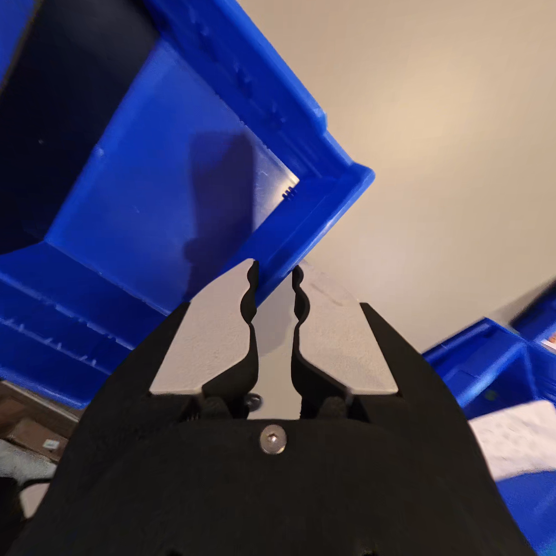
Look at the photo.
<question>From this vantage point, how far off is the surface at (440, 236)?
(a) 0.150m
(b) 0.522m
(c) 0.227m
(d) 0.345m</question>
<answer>c</answer>
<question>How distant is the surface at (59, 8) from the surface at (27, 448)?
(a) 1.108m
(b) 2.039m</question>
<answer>b</answer>
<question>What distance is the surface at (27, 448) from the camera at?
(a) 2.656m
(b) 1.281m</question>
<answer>b</answer>
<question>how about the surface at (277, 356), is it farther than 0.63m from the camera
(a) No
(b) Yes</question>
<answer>a</answer>
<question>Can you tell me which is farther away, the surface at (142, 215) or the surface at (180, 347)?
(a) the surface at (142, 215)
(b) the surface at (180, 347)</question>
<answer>a</answer>
